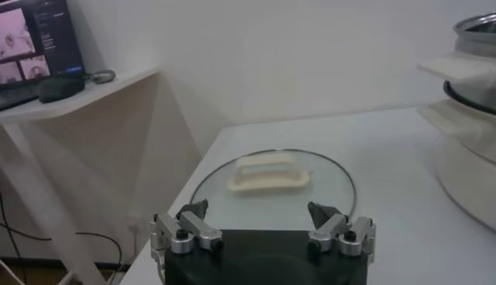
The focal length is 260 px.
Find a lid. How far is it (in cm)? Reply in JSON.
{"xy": [259, 191], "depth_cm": 43.6}
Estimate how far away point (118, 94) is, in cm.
78.2
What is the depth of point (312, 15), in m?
0.590
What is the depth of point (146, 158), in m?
0.874
